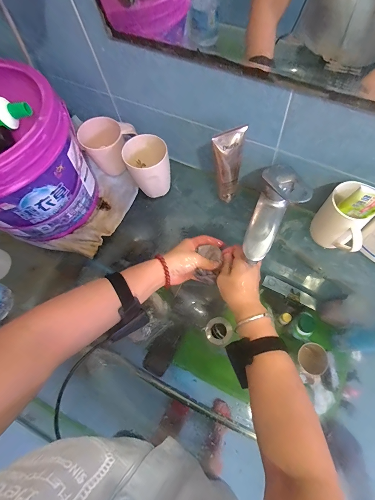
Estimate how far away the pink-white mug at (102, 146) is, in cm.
51.3
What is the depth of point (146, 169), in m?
0.464
